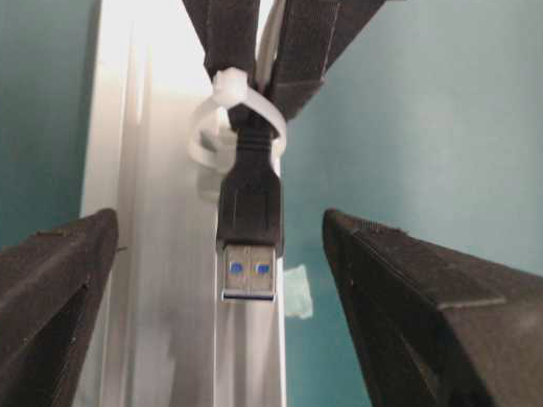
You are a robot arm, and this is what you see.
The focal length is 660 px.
The camera sees point <288, 346> at a depth of 7.9 inches.
The 3D distance between point <542, 95> and point <288, 346> comes to 5.1 inches.
Seen from the camera, point <245, 307> lies at a depth of 7.4 inches.
